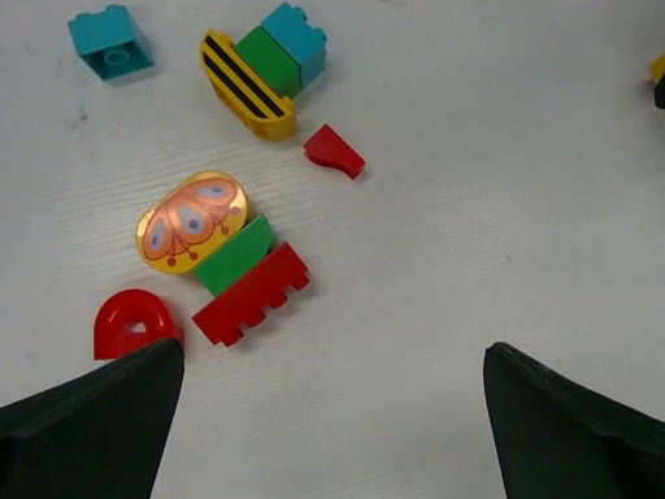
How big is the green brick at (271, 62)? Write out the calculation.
Physical size: about 3.9 cm
Edge pixels: (245, 36), (299, 90)
Apparent size = sqrt((299 - 245)^2 + (90 - 36)^2) = 76 px
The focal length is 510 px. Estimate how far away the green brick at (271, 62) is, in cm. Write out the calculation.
Depth = focal length * physical size / apparent size = 510 * 3.9 / 76 = 26.2 cm
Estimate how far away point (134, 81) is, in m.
0.294
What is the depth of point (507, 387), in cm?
12.6
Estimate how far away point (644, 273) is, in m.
0.307
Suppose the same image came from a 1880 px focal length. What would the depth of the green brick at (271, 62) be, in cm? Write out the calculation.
Depth = focal length * physical size / apparent size = 1880 * 3.9 / 76 = 96.5 cm
